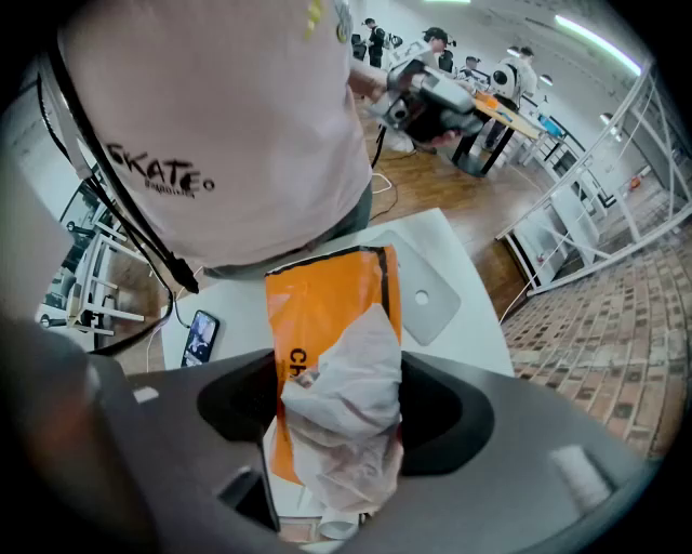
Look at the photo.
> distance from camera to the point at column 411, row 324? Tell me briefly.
Close to 288 mm.
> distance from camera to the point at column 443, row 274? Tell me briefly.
Close to 316 mm.
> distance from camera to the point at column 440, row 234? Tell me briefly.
Close to 347 mm.
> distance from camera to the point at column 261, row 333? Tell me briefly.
Close to 273 mm.
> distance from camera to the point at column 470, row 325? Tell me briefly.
Close to 279 mm.
